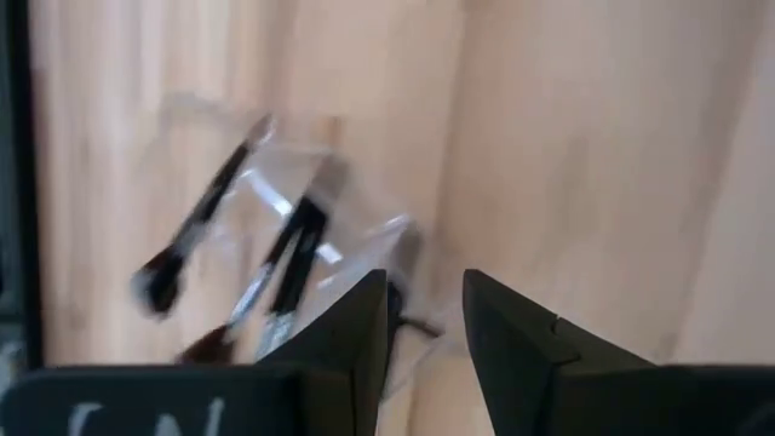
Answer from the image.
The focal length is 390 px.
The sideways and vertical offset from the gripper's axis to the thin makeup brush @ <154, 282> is 11 cm left and 3 cm down.
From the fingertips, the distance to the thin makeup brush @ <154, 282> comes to 13 cm.
